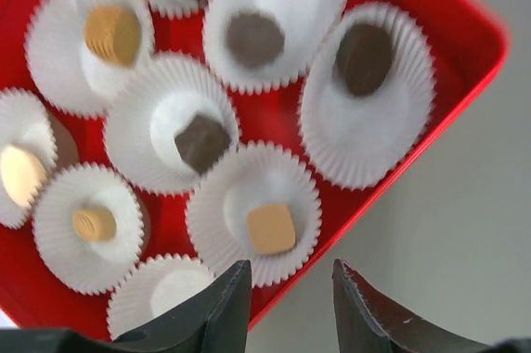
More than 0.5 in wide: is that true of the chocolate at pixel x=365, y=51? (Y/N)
Y
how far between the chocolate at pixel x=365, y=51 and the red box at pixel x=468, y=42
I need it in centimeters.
4.5 cm
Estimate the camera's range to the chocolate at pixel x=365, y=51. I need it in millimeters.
174 mm
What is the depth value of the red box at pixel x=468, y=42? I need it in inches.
6.0 in
